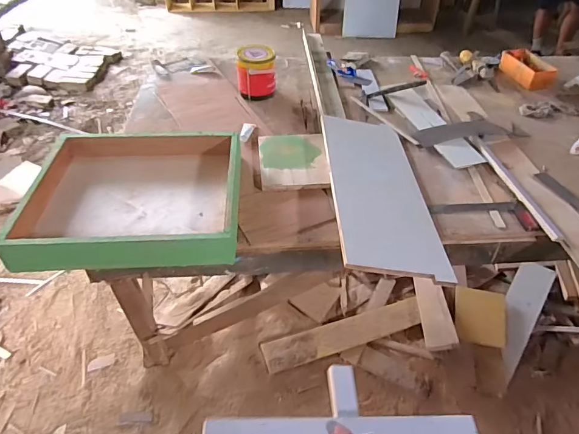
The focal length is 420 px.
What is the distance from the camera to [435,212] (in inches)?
46.86

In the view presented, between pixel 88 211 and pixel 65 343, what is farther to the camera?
pixel 65 343

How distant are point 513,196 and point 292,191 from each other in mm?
677

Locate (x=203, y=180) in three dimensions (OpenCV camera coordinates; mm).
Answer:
(-260, -110, 1281)

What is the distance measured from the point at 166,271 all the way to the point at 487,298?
1.34 meters

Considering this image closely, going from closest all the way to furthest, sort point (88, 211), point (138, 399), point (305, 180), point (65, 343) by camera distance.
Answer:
1. point (88, 211)
2. point (305, 180)
3. point (138, 399)
4. point (65, 343)

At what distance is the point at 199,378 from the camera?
1617 millimetres

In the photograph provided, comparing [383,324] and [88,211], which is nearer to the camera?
[88,211]

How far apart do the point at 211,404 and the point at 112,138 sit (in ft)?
3.32

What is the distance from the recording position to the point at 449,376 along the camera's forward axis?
5.385ft

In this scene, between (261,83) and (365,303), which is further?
(365,303)

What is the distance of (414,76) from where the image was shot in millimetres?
1857

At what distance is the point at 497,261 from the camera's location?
1.23 metres

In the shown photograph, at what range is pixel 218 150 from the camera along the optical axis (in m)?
1.34

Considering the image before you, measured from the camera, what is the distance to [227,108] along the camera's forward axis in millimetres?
1626

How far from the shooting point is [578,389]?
5.288 feet

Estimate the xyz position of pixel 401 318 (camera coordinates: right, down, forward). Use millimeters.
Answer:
(486, 440, 1802)

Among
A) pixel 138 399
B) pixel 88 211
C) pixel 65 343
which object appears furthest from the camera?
pixel 65 343

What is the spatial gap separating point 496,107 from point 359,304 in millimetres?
1005

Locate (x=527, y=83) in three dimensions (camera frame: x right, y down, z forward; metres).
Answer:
(1.032, -0.579, 1.774)

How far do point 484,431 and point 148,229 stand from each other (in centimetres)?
142.5

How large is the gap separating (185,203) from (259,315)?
70.0 cm

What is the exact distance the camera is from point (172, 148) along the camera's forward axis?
53.06 inches
